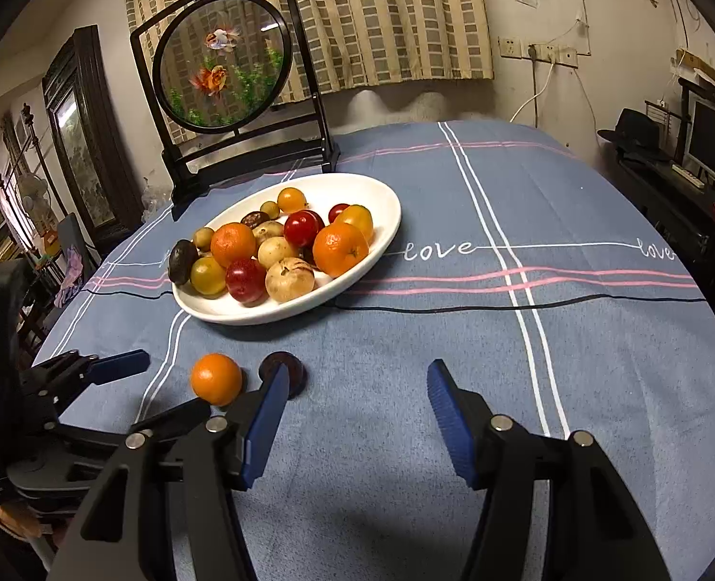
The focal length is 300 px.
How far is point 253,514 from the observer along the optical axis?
12.7 centimetres

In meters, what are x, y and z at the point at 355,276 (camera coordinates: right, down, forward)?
(-0.001, -0.010, 0.221)

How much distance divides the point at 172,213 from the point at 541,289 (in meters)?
0.643

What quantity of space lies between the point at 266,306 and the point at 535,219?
0.278 m

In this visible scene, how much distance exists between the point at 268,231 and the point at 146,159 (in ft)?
5.162

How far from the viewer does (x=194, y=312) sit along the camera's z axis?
0.223 m

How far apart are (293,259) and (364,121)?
100.9cm

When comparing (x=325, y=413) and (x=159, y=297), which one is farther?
(x=159, y=297)

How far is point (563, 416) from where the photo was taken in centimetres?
13.2

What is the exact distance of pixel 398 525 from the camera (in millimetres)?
114

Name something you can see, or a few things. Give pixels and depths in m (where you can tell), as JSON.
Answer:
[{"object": "dark purple fruit", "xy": [295, 364]}, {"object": "black stand", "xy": [225, 66], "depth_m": 0.383}, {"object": "round table", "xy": [530, 363], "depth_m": 0.163}, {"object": "white oval plate", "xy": [387, 204], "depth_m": 0.294}]

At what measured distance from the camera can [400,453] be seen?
0.145 m

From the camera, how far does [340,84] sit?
0.858 meters

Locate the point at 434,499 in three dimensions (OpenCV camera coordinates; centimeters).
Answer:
(4.0, 10.9, 12.1)

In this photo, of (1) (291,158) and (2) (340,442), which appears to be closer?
(2) (340,442)

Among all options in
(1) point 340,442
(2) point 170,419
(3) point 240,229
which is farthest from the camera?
(3) point 240,229

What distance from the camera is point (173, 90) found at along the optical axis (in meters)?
0.402

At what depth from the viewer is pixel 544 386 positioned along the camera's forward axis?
0.149 m
